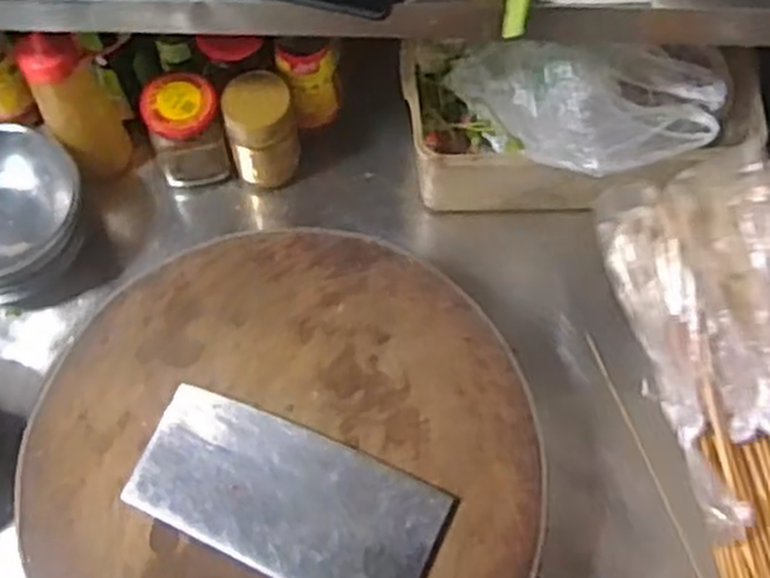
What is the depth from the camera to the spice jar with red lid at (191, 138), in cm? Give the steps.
Edge pixels: (173, 71), (197, 189)
Physical span across the line of sight ≈ 11.8 cm
Span in the image = √((197 − 173)² + (189 − 71)²) = 120 px
Focal length ≈ 870 px
Depth = focal length × physical span / span in the image = 870 × 11.8 / 120 = 85.5 cm
